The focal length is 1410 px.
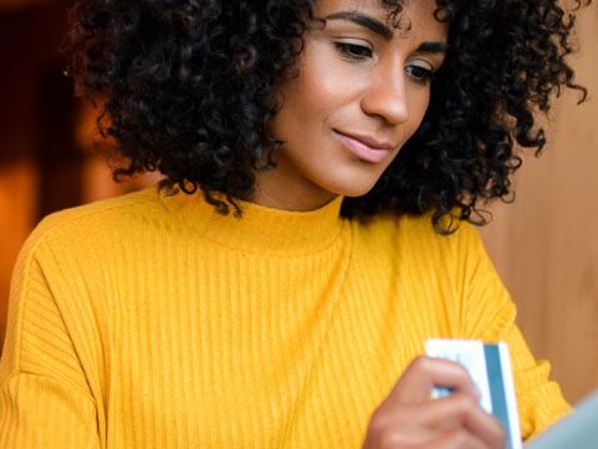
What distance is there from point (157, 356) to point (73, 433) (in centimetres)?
19

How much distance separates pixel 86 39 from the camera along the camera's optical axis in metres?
1.89

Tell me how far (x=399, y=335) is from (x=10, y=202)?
385 inches

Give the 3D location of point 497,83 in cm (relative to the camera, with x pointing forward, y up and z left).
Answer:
(191, 19, -27)

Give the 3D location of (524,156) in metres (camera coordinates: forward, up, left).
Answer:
(2.55, 0.12, -0.40)

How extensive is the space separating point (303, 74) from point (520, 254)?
108 centimetres

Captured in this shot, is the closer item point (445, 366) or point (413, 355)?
point (445, 366)

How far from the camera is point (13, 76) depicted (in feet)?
37.6

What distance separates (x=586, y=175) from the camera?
97.4 inches

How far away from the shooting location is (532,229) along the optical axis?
8.44ft

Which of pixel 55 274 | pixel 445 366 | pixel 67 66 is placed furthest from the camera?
pixel 67 66

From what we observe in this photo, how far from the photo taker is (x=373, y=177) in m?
1.60

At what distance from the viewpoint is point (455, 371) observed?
3.73ft

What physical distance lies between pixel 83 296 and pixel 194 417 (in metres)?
0.19

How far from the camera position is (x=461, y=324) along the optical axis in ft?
6.04

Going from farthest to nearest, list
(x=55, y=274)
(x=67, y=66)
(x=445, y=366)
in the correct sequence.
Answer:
(x=67, y=66) → (x=55, y=274) → (x=445, y=366)

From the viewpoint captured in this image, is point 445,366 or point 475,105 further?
point 475,105

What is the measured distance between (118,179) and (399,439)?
2.94 ft

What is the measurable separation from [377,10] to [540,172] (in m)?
1.01

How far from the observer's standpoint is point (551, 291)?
254cm

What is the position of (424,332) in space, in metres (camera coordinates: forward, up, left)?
(1.83, -0.14, -0.16)

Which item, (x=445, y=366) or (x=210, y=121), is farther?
(x=210, y=121)

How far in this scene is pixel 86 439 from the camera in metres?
1.49
